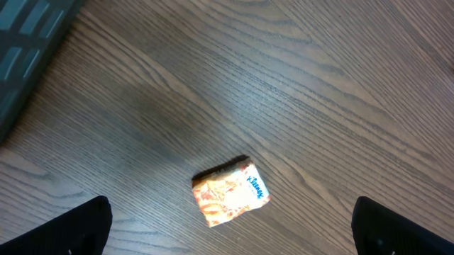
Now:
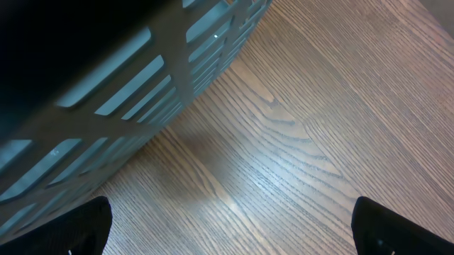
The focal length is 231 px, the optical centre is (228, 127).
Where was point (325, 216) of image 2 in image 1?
[297, 90]
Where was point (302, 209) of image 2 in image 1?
[271, 87]
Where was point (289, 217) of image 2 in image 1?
[258, 98]
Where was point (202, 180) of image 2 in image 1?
[150, 74]
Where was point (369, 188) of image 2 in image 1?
[344, 50]
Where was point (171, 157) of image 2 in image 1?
[105, 53]
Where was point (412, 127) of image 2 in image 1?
out of view
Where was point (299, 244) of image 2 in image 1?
[272, 124]
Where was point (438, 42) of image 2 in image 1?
out of view
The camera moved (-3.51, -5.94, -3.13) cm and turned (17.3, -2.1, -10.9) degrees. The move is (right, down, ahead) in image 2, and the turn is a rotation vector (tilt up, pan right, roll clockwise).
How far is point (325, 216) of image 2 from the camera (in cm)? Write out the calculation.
In image 1: (297, 90)
Lens distortion: small
With the camera's turn undone = (297, 90) rotated by (-17.3, 2.1, 10.9) degrees = (306, 175)
Shift in y = 175 - 216 = -41 px
Pixels from centre = 175 - 127 = 48 px
Depth = (focal length · move down - pixels from centre · move ahead) / shift = (231 · (-5.94) - 48 · (-3.13)) / (-41) = (-1372.14 - (-150.24)) / (-41) = -1221.9 / (-41) = 29.8 cm
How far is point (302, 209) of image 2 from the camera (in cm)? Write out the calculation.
In image 1: (271, 87)
Lens distortion: small
With the camera's turn undone = (271, 87) rotated by (-17.3, 2.1, 10.9) degrees = (280, 167)
Shift in y = 167 - 209 = -42 px
Pixels from centre = 167 - 127 = 40 px
Depth = (focal length · move down - pixels from centre · move ahead) / shift = (231 · (-5.94) - 40 · (-3.13)) / (-42) = (-1372.14 - (-125.2)) / (-42) = -1246.94 / (-42) = 29.7 cm
